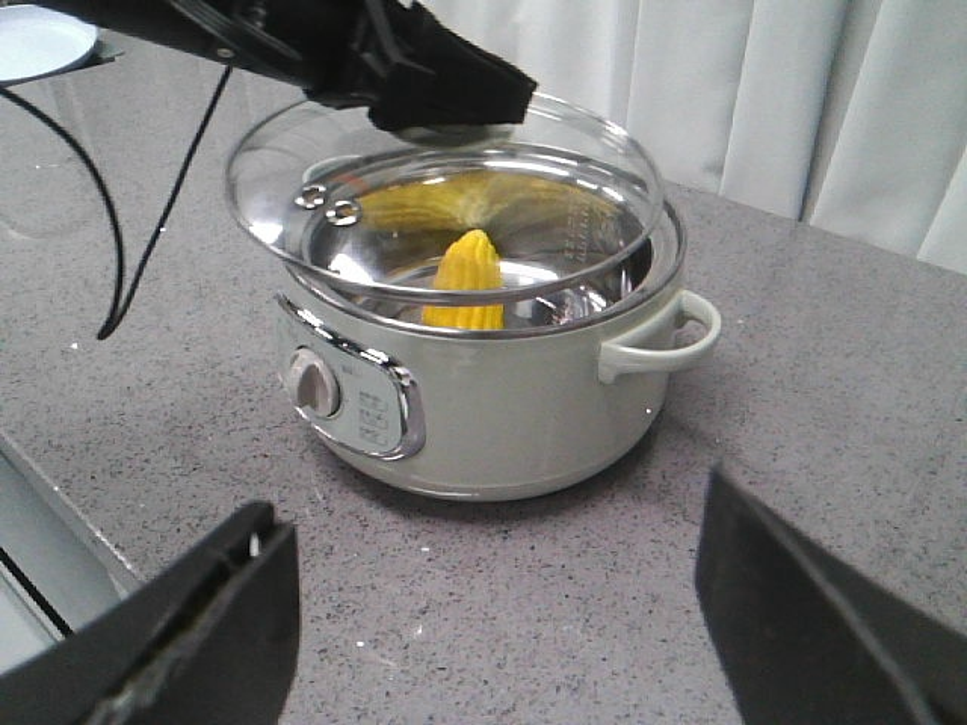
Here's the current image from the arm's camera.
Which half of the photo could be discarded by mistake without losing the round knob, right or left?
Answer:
right
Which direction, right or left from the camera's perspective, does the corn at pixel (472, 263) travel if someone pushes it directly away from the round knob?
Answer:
right
